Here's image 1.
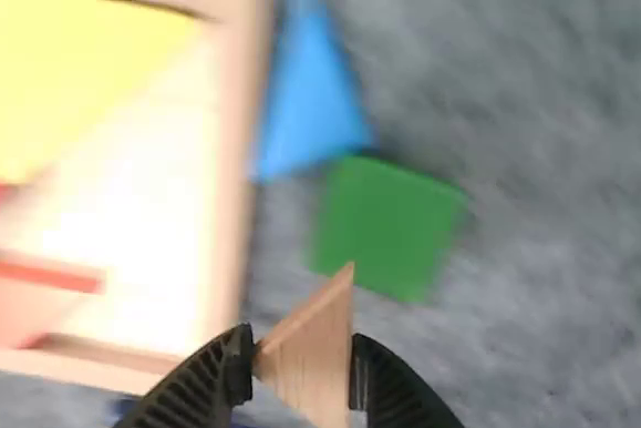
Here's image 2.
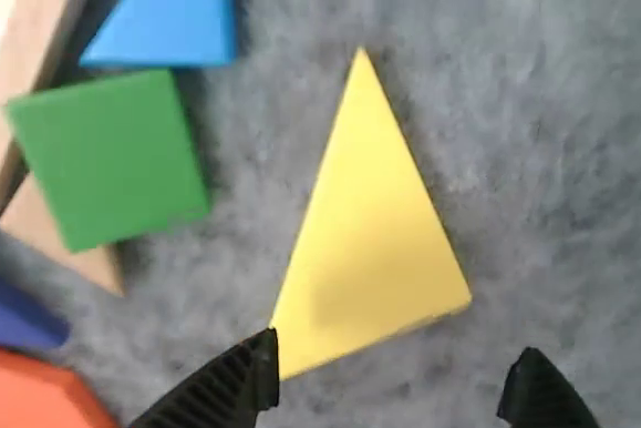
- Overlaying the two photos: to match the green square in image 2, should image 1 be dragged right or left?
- left
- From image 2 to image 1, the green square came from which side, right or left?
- left
